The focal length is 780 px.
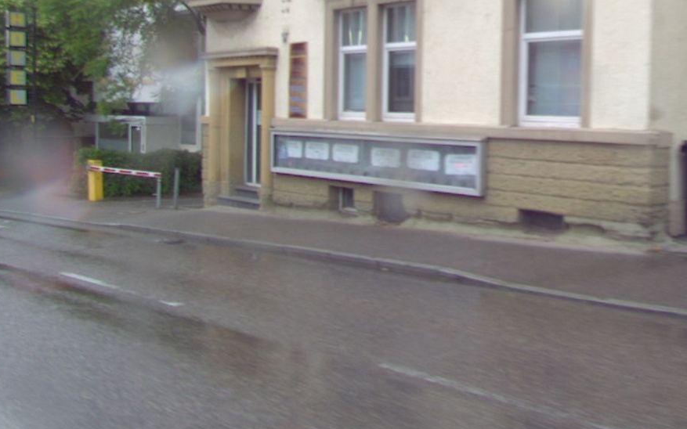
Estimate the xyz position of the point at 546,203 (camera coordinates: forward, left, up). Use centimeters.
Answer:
(1038, -275, 12)

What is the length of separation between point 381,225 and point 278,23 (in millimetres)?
4770

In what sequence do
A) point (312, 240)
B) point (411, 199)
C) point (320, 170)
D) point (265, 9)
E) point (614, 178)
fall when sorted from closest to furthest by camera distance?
point (614, 178) < point (312, 240) < point (411, 199) < point (320, 170) < point (265, 9)

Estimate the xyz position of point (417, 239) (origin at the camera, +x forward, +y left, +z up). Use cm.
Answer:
(1115, -107, -34)

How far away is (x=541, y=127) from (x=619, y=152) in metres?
1.23

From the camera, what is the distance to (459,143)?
11.6 m

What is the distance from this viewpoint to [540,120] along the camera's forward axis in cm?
1063

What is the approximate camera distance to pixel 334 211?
14.4 metres

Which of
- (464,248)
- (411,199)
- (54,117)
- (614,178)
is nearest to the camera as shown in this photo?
(614,178)

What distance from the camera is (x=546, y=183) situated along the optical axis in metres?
10.3

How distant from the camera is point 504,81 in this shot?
1083 cm

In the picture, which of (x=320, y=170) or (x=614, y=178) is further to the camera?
(x=320, y=170)

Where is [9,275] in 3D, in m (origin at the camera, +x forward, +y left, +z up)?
(10.01, 3.81, -0.66)

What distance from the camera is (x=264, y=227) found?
1358cm

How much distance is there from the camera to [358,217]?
1372cm

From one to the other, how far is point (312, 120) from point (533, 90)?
192 inches

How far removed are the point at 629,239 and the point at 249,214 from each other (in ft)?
26.3

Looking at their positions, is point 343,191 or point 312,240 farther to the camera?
point 343,191

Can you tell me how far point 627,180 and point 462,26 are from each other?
11.7 feet

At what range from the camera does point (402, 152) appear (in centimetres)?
1261

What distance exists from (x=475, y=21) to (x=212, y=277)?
28.6 ft

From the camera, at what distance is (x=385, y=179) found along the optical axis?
42.1 ft

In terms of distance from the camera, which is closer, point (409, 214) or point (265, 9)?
point (409, 214)
